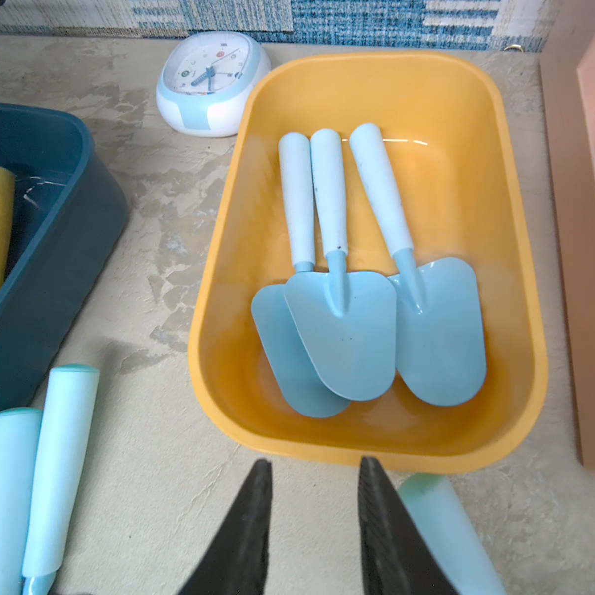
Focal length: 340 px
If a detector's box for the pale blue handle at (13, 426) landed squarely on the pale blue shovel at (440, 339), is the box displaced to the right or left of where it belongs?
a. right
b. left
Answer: a
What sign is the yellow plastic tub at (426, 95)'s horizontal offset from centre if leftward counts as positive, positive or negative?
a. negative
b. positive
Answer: a
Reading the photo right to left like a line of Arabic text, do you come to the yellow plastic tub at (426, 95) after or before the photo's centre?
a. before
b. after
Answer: a
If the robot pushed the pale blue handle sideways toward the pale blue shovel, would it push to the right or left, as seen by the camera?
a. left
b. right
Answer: b
